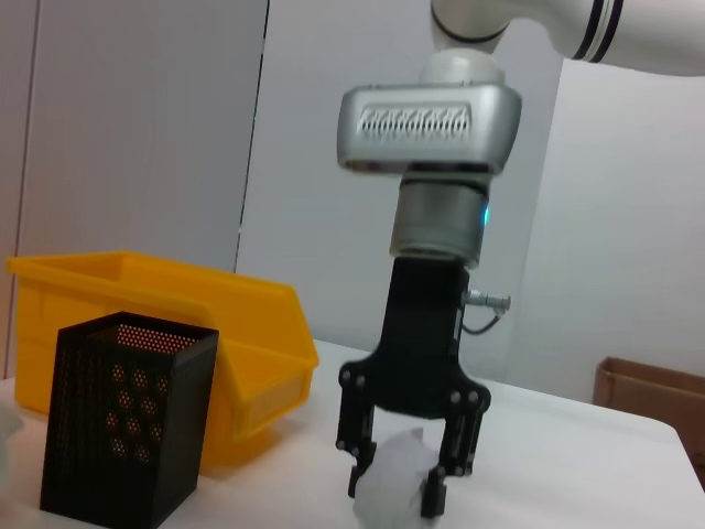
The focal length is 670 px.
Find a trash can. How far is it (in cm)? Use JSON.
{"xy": [188, 320], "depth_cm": 47.3}
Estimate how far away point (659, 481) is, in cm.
60.5
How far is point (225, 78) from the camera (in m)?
0.866
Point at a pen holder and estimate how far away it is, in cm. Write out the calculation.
Pixel: (122, 419)
Edges: (50, 410), (203, 432)
Size in pixels = sqrt((203 - 50)^2 + (432 - 410)^2) = 155 px
Actual size ≈ 9.6 cm
Distance = focal length * actual size / size in pixels = 670 * 9.6 / 155 = 41.5 cm
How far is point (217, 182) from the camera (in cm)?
89.6
